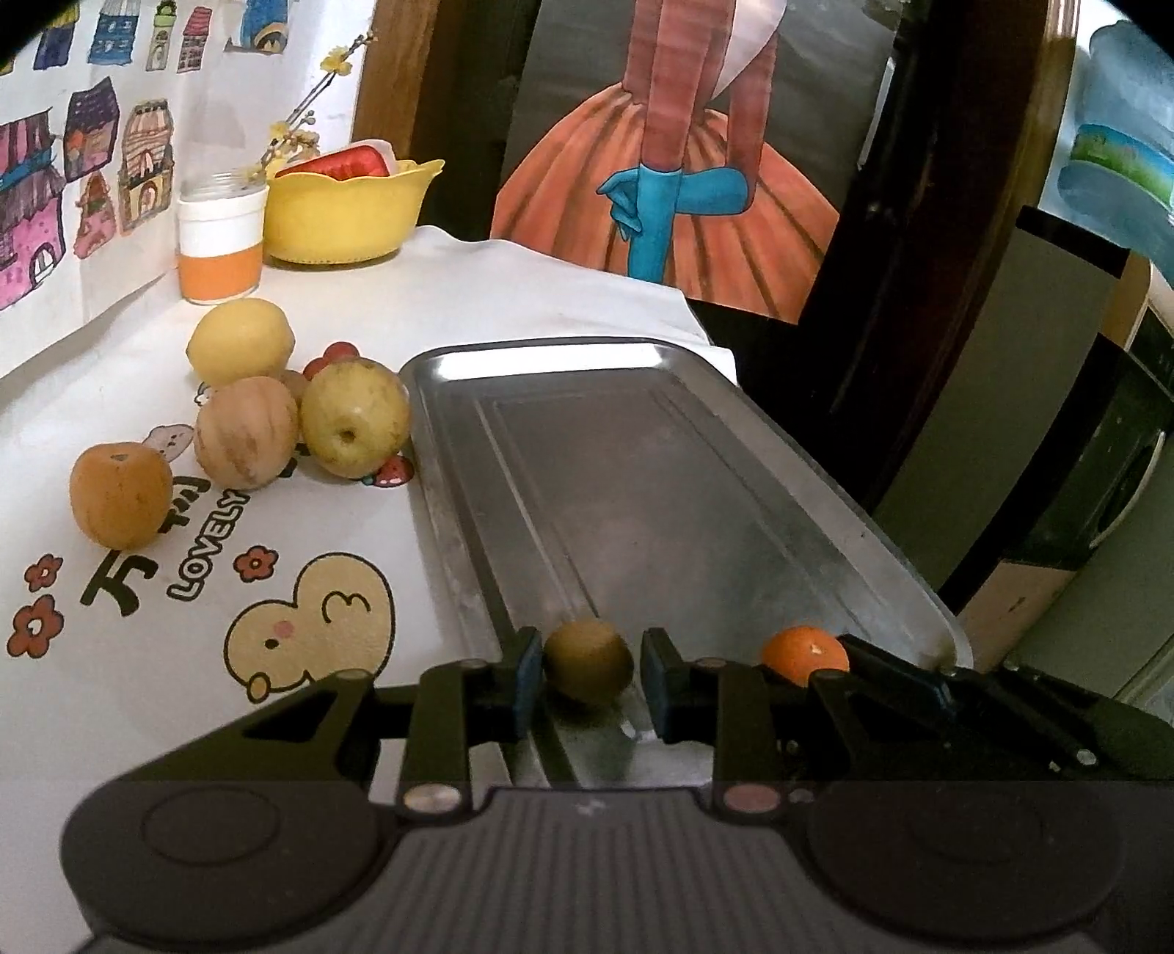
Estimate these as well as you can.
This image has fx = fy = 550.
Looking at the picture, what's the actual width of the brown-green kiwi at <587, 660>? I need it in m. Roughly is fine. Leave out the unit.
0.03
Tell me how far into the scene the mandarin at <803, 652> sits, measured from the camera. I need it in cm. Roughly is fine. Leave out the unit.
17
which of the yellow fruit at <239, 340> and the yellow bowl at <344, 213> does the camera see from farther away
yellow bowl
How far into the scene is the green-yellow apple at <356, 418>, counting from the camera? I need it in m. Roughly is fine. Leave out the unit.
0.20
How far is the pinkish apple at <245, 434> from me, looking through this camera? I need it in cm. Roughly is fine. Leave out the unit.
19
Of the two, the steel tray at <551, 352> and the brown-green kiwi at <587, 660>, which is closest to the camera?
brown-green kiwi
